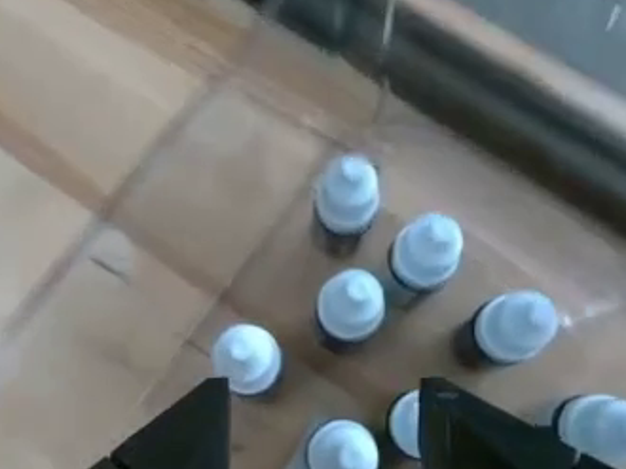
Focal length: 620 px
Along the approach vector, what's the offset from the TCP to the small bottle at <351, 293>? 52 mm
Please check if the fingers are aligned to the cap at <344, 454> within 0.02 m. no
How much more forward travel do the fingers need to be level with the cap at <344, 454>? 32 mm
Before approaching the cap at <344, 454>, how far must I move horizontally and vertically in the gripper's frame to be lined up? right by 7 mm / down by 34 mm
